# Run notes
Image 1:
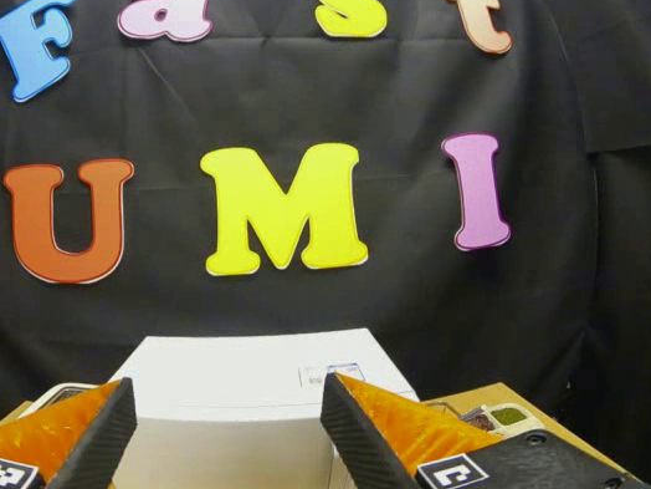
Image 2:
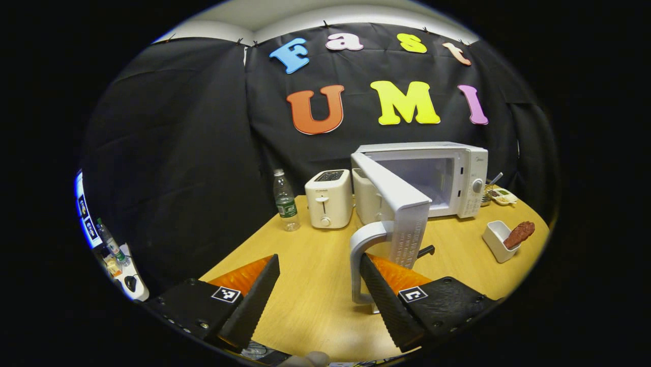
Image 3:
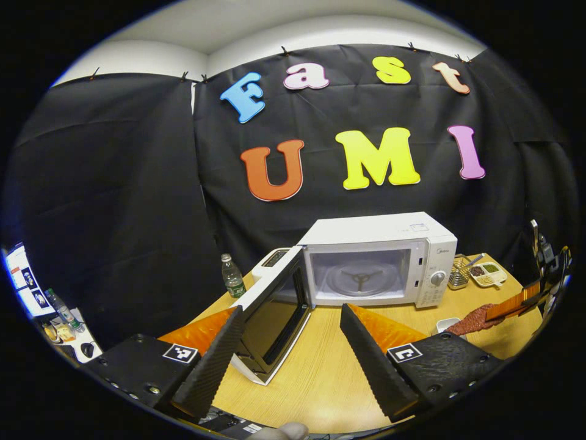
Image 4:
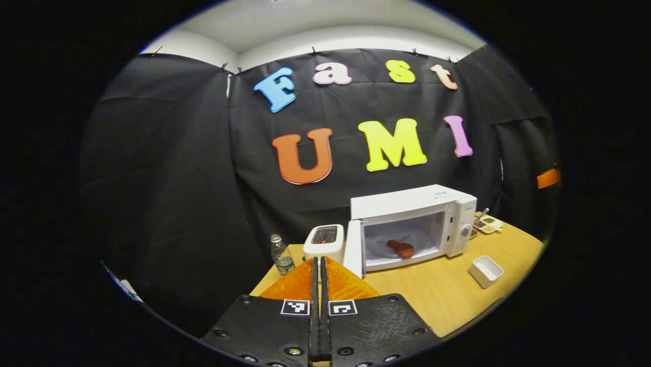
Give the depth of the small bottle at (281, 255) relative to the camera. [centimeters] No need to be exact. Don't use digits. Forty-one centimetres.
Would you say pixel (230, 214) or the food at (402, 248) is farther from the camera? Pixel (230, 214).
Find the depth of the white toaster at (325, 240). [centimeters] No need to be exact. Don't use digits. Forty-six centimetres.
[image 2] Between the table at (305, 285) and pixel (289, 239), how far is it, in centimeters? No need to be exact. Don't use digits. Nineteen centimetres.
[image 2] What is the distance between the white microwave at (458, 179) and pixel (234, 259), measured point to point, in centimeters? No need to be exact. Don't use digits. Sixty-six centimetres.
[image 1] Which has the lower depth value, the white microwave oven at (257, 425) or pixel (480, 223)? The white microwave oven at (257, 425).
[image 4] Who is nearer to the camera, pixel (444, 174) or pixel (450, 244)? Pixel (450, 244).
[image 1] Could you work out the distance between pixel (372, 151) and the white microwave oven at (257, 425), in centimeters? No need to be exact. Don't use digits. Sixty-six centimetres.
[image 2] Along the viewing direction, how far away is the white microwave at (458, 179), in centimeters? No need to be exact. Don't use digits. Thirty-four centimetres.
